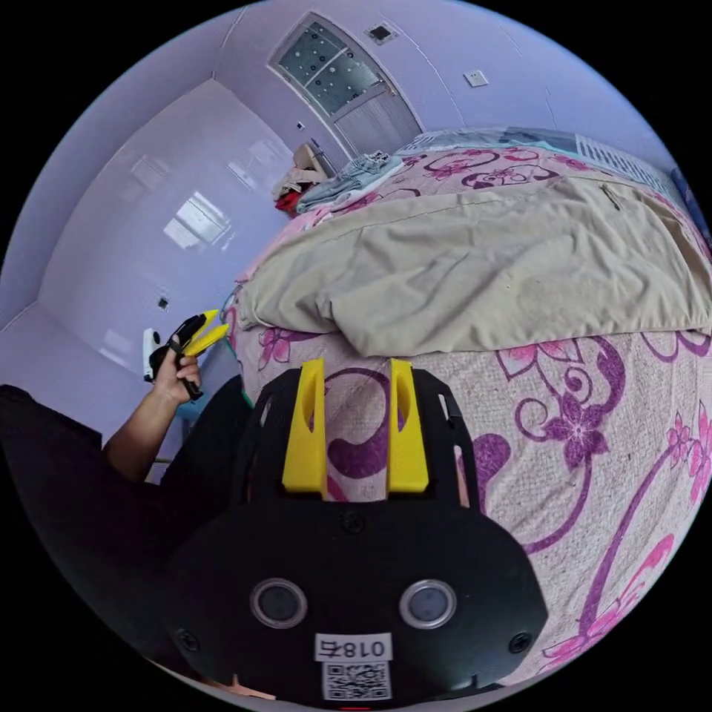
Prompt: How far is the spot at pixel 410,220 away from the spot at pixel 297,351, in cm? Reply in plain English.
Response: The real-world distance between the spot at pixel 410,220 and the spot at pixel 297,351 is approximately 29.7 cm.

Prompt: depth from camera for the spot at pixel 223,396
Give it in cm. Reply in plain English.
Response: Relative to the camera, the spot at pixel 223,396 sits at a depth of 42.9 cm.

Prompt: Depth check: which is nearer the camera, the spot at pixel 410,220 or the spot at pixel 293,471? Reply in plain English.
Response: Comparing the spot at pixel 410,220 and the spot at pixel 293,471, the smaller distance from the camera belongs to the spot at pixel 293,471.

Prompt: Say the depth of the spot at pixel 297,351. Give it in cm. Reply in plain English.
Response: In this image, the depth of the spot at pixel 297,351 is roughly 32.9 cm.

Prompt: Of the two, the spot at pixel 512,257 and the spot at pixel 504,214, which is closest to the camera? Reply in plain English.
Response: Between the spot at pixel 512,257 and the spot at pixel 504,214, the one closer to the camera is the spot at pixel 512,257.

Prompt: How far away from the viewer does the spot at pixel 423,475 sit, in cm? Reply in plain English.
Response: The distance between the lens and the spot at pixel 423,475 is 6.2 cm.

